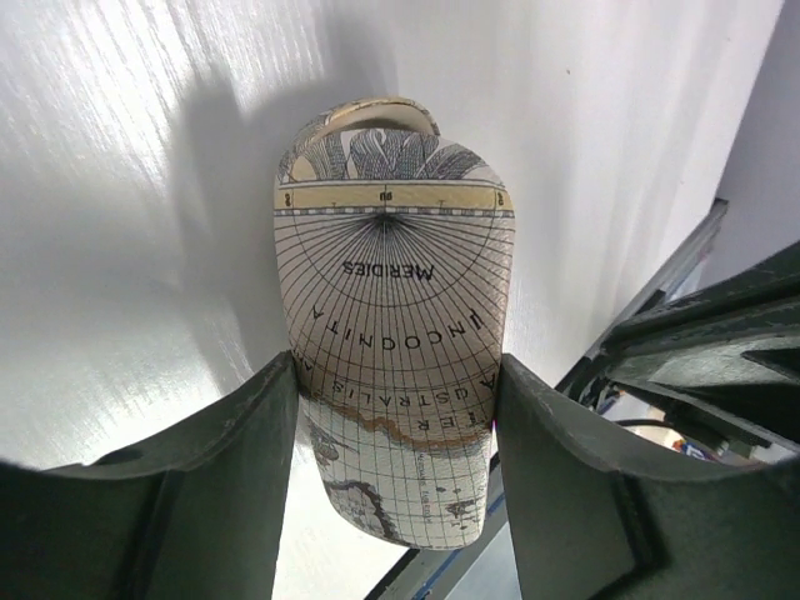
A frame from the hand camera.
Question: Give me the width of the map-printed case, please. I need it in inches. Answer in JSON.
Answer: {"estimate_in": 2.2}

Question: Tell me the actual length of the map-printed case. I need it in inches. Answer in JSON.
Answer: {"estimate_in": 5.2}

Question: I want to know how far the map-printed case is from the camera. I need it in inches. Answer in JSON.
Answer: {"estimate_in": 4.7}

